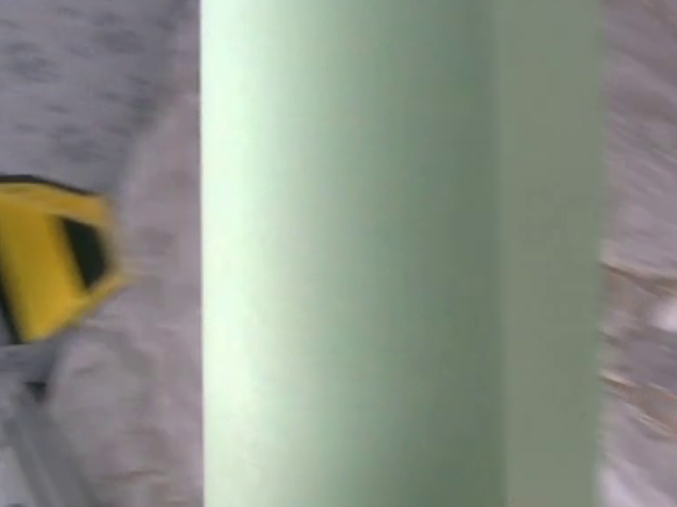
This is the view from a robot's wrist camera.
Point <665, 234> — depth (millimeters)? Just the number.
260
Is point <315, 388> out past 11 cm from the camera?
No.
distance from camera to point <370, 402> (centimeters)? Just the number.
4.8
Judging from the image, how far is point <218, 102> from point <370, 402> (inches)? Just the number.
1.0
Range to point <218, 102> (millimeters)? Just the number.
55
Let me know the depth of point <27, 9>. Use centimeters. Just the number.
63.4
